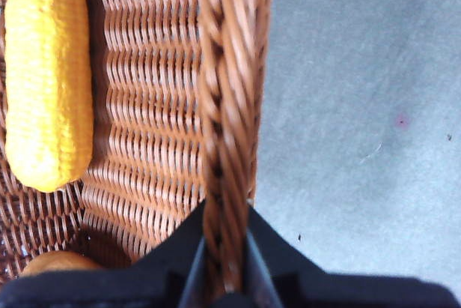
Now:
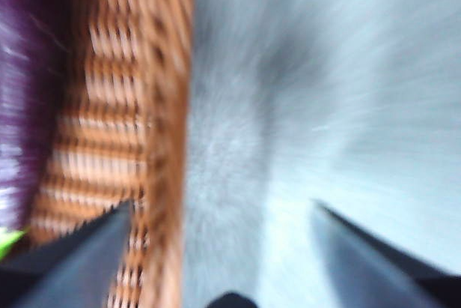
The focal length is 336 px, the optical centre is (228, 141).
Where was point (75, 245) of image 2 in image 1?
on the gripper
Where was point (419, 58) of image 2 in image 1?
out of view
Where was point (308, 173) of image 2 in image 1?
out of view
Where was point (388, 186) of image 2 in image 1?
out of view
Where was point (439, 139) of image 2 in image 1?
out of view
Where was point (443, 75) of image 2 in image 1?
out of view
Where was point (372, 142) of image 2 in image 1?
out of view
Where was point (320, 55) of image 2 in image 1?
out of view
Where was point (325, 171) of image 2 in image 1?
out of view
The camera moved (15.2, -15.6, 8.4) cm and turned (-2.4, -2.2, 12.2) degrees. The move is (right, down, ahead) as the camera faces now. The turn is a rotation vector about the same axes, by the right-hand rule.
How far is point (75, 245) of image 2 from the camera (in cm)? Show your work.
Match in image 1: it moves with the camera, so can't triangulate
Estimated depth ~ 7.4 cm
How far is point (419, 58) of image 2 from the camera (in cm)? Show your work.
Match in image 1: out of view, so can't triangulate
Estimated depth ~ 13.9 cm
